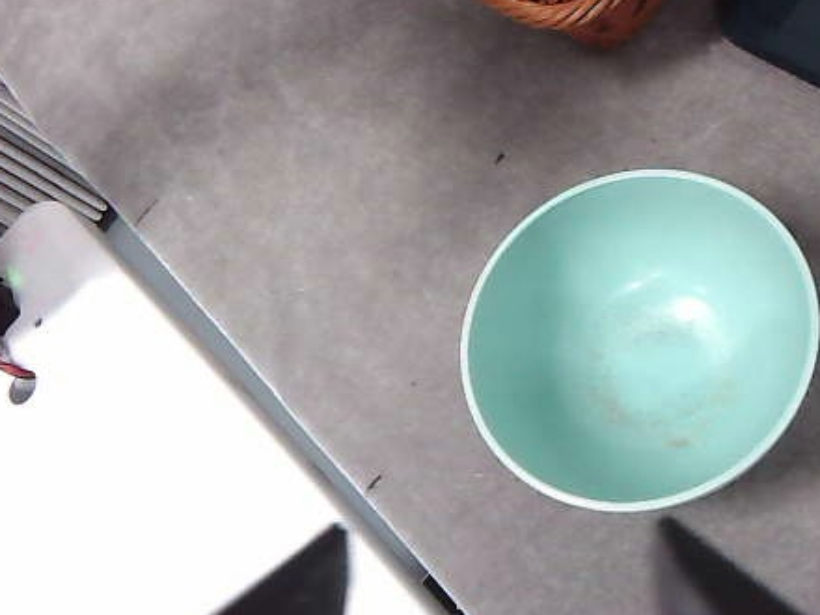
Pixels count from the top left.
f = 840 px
aligned with the bowl at column 642, row 321 within 2.9 cm? Return a boolean.
false

What's the along-axis gap between the gripper tips and the bowl at column 642, row 321 (centimeters)? Just the number.
21.0

